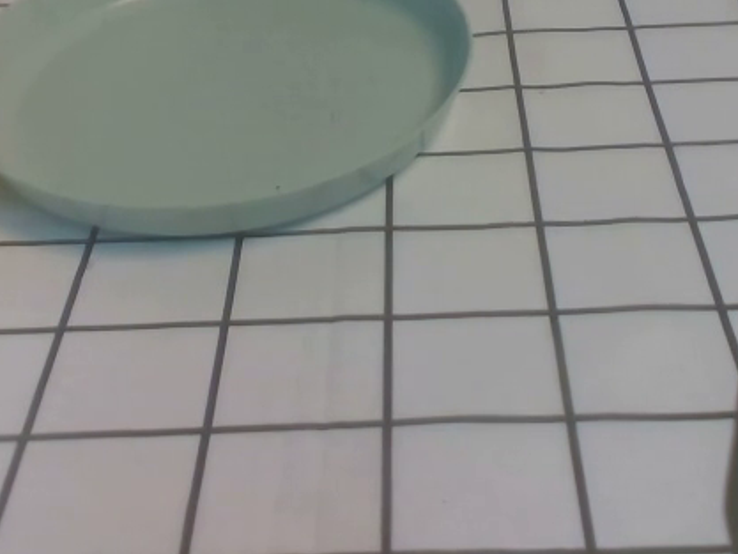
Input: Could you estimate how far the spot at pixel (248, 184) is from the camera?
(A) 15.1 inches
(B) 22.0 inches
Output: (A) 15.1 inches
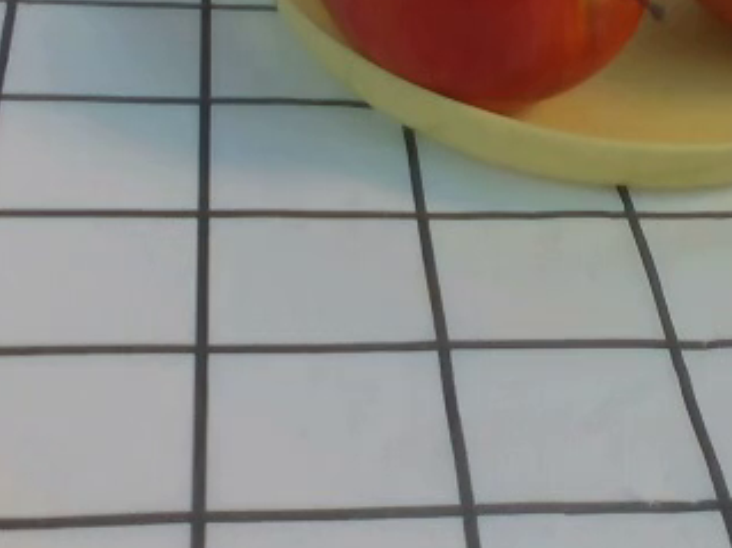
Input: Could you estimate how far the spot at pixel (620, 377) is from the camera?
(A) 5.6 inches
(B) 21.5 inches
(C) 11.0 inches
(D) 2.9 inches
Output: (C) 11.0 inches
